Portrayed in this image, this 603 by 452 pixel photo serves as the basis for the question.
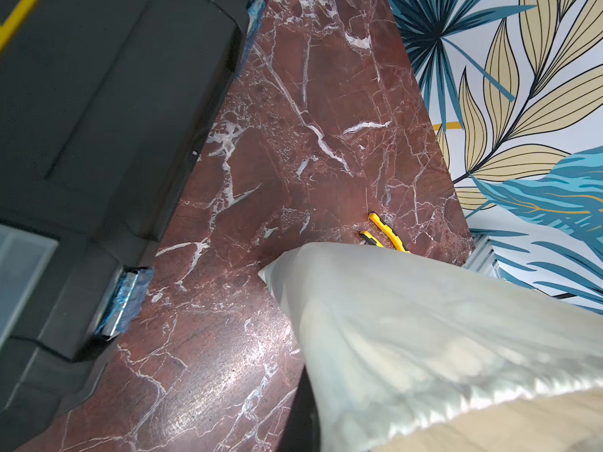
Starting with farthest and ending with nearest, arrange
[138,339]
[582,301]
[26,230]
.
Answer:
[582,301] → [138,339] → [26,230]

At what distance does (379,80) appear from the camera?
1.644 feet

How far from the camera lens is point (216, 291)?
0.345 meters

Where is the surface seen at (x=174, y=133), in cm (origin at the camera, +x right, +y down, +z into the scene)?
(-8.5, -5.9, 17.8)

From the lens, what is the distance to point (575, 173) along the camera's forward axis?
1.459 feet

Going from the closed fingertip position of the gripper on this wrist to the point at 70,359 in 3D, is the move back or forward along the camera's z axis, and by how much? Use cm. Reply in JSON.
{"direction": "forward", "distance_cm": 5.5}

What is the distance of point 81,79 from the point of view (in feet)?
0.489

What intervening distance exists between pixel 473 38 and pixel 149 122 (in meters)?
0.611

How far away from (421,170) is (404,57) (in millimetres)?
233

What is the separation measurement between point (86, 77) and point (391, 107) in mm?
496

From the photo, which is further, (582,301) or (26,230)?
(582,301)

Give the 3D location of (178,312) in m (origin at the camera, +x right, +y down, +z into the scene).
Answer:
(-0.150, 0.101, 0.326)

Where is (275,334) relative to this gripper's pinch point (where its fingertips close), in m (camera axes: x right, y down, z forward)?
(-0.044, 0.099, 0.282)

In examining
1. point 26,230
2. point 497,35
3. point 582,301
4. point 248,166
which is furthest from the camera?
point 582,301

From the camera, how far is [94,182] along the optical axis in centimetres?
14.9

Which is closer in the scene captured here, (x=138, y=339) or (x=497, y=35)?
(x=138, y=339)

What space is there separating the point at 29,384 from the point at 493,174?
0.750 m

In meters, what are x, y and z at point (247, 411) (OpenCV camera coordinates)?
(-0.072, 0.238, 0.354)

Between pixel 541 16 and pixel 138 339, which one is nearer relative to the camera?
pixel 138 339

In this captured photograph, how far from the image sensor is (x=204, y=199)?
345 millimetres

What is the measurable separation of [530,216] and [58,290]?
76.4cm

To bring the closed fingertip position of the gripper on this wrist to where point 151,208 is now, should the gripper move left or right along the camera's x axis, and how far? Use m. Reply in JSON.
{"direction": "left", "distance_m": 0.105}

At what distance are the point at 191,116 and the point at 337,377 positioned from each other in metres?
0.183

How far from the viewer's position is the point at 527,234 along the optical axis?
0.563 meters

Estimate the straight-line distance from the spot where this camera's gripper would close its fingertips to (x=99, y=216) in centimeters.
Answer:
14.1

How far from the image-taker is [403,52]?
53.7cm

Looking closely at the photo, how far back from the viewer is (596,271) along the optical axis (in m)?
0.488
